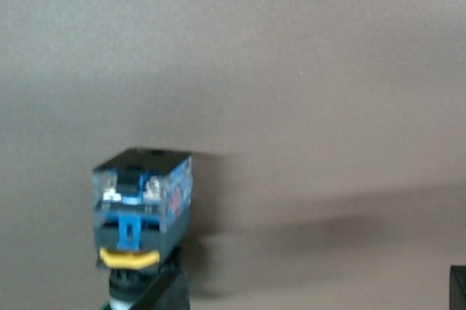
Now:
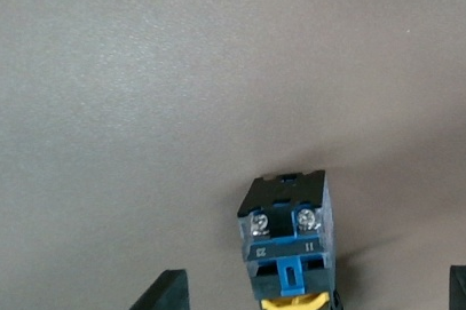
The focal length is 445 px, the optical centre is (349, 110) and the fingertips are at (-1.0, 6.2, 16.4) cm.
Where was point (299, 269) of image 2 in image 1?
[138, 228]
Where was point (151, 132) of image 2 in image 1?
[62, 87]
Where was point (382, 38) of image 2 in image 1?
[278, 70]
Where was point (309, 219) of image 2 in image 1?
[155, 187]
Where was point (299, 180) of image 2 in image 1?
[164, 155]
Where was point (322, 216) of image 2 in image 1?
[168, 188]
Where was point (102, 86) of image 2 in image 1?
[32, 37]
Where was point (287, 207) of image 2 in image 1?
[139, 173]
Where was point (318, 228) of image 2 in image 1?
[160, 196]
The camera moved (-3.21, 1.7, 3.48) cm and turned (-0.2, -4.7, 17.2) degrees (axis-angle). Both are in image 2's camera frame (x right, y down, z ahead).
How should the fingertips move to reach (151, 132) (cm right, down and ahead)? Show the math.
Match in image 1: (62, 87)
Lens distortion: small, but the parallax is too slight for a reliable depth
Depth ~ 17.5 cm
Right of the camera = (x - centre x) * depth / focal length = (151 - 349) * 17.5 / 445 = -7.8 cm
Down from the camera = (y - centre y) * depth / focal length = (132 - 110) * 17.5 / 445 = 0.9 cm
From the fingertips = (right, down, depth) - fingertips = (-7.8, 0.9, 17.5) - (-1.0, 6.2, 16.4) = (-6.8, -5.3, 1.1) cm
Between the fingers? no
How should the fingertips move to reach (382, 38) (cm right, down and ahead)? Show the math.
Match in image 1: (278, 70)
Lens distortion: small
Without the rotation = (278, 70) rotated by (0.2, 4.7, -17.2) degrees = (306, 86)
Parallax in x = 306 - 382 = -76 px
Pixels from centre = 306 - 349 = -43 px
Depth = (focal length * move right - pixels from centre * move ahead) / parallax = (445 * (-3.21) - (-43) * 3.48) / (-76) = (-1428.45 - (-149.64)) / (-76) = -1278.81 / (-76) = 16.8 cm
Right of the camera = (x - centre x) * depth / focal length = (382 - 349) * 16.8 / 445 = 1.2 cm
Down from the camera = (y - centre y) * depth / focal length = (38 - 110) * 16.8 / 445 = -2.7 cm
From the fingertips = (right, down, depth) - fingertips = (1.2, -2.7, 16.8) - (-1.0, 6.2, 16.4) = (2.2, -8.9, 0.4) cm
Between the fingers? no
